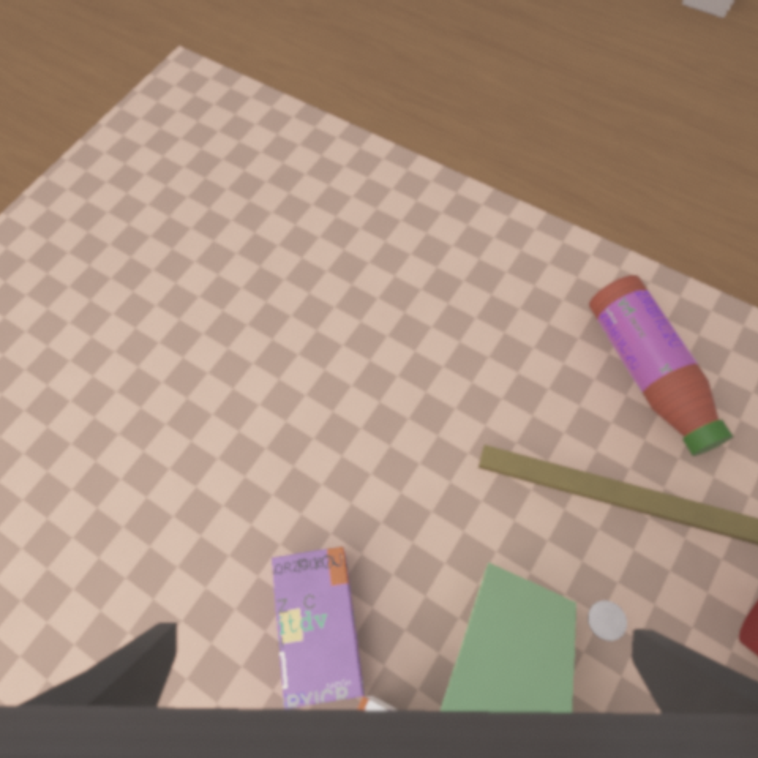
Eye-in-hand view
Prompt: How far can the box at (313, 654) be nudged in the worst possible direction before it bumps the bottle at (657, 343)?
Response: 24.3 cm

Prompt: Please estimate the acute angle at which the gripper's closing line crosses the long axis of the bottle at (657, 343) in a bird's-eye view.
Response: 69 deg

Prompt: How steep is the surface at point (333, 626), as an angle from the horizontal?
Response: 0 deg

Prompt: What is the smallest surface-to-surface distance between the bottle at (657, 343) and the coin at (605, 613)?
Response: 11.7 cm

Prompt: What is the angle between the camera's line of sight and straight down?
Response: 25 deg

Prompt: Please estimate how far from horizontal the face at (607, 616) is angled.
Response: 0 deg

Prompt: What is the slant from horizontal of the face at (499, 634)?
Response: 50 deg

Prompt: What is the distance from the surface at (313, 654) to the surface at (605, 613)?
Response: 19.3 cm

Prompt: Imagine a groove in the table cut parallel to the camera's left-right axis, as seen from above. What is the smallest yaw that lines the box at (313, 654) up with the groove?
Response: 81 deg

